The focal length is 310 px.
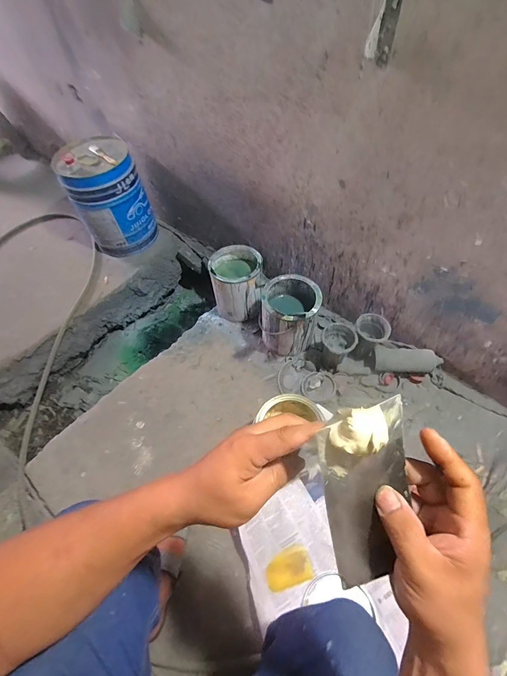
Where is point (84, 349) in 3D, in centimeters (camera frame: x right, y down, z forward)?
(-66.8, 4.4, 123.5)

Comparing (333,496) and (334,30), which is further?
(334,30)

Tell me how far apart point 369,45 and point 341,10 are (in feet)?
0.273

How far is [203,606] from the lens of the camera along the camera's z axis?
2.185ft

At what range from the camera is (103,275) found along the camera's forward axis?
1.260m

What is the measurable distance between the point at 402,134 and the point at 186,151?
27.50 inches

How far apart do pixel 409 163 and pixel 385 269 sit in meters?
0.265

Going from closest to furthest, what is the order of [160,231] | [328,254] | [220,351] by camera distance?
1. [328,254]
2. [220,351]
3. [160,231]

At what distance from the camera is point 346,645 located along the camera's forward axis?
0.404m

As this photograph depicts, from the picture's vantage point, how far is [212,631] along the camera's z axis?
638 mm

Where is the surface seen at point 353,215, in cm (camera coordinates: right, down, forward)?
(24.6, -30.1, 77.0)

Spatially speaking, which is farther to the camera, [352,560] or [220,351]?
[220,351]

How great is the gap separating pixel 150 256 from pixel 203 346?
1.779 feet

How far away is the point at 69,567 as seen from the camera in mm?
254

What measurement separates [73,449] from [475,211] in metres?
1.097

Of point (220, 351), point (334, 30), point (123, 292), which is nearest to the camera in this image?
point (334, 30)

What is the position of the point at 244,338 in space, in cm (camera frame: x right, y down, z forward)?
(-3.0, 0.2, 104.3)

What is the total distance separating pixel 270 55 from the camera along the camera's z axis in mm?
639

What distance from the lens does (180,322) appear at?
4.652ft

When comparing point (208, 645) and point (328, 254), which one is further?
point (328, 254)

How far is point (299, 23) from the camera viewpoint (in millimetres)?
571

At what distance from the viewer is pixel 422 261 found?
729mm

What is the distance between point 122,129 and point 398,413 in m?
1.366
